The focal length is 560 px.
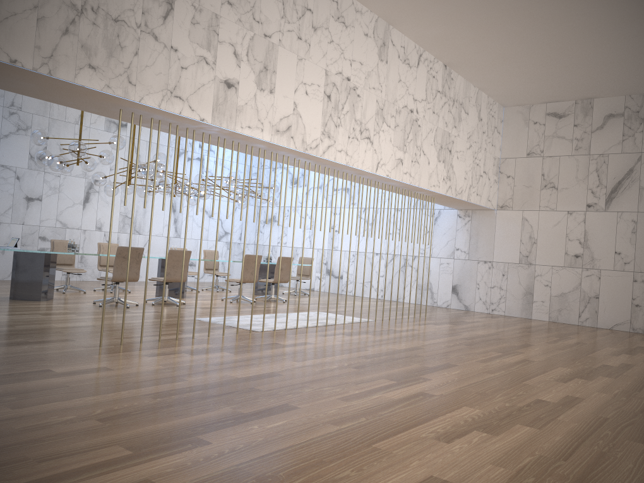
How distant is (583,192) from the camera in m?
12.3

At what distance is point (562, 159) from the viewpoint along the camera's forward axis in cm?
1265

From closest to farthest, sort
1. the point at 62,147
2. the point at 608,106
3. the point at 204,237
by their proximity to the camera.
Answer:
the point at 608,106 < the point at 62,147 < the point at 204,237

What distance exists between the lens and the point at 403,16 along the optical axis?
8.94m

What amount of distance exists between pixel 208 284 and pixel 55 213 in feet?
14.8

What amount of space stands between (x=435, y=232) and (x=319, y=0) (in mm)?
7919

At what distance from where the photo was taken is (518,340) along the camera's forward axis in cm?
882

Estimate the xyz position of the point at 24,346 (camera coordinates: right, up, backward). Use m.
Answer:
(-2.89, -1.02, -5.44)

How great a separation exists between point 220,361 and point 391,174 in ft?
17.0

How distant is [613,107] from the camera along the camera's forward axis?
12.1 m

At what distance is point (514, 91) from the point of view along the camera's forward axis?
12.3 m

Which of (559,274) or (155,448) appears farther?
(559,274)

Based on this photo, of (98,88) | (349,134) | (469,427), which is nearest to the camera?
(469,427)

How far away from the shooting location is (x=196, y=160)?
1630 cm

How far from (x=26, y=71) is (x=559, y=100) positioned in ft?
36.9

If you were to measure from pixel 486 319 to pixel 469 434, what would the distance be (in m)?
8.50

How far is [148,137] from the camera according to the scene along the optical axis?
15.0 m

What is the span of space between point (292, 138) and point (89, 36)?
295cm

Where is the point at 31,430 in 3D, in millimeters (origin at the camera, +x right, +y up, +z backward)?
(-1651, -1072, -3182)

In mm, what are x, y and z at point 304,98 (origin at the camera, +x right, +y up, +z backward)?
(-246, 1956, -7641)

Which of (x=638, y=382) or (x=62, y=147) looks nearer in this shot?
(x=638, y=382)

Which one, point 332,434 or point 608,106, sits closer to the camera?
point 332,434

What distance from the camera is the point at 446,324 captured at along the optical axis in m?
10.4
